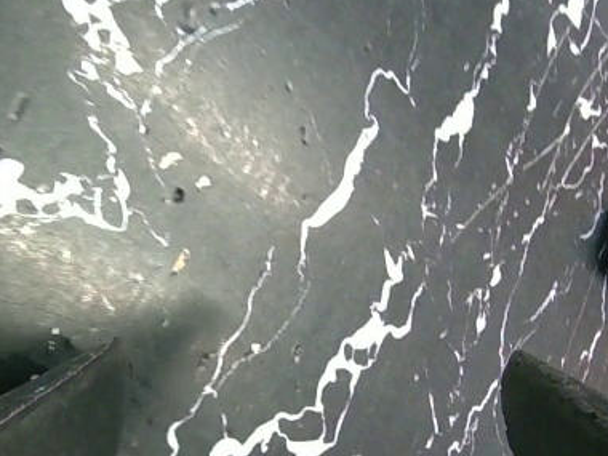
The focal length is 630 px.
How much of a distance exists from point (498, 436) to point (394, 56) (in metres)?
0.166

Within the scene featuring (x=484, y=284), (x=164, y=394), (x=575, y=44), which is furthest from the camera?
(x=575, y=44)

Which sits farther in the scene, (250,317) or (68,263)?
(250,317)

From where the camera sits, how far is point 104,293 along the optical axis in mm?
168

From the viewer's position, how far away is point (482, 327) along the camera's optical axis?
10.33 inches

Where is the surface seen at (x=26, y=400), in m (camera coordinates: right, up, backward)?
(-0.046, -0.029, -0.104)

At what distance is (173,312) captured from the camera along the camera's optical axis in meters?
0.179

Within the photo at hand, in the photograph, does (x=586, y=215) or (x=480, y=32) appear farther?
(x=586, y=215)

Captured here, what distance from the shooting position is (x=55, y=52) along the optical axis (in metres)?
0.163

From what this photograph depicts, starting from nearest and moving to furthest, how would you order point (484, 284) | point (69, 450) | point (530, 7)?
point (69, 450) → point (484, 284) → point (530, 7)

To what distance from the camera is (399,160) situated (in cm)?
23.5

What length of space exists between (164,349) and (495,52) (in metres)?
0.188

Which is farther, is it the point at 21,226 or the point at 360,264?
the point at 360,264

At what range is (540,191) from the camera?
0.951ft

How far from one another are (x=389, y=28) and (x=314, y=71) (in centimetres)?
4.1

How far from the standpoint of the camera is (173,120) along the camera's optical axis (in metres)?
0.182

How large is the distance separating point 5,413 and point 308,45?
5.99 inches

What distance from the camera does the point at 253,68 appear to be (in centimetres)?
19.8

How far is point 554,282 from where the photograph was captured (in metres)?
0.295

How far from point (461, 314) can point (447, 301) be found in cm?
1.0

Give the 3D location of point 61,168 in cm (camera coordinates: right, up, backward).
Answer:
(-6.2, 1.5, -16.3)

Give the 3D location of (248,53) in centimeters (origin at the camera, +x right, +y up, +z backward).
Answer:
(-1.7, 5.3, -19.7)

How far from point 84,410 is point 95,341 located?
47mm
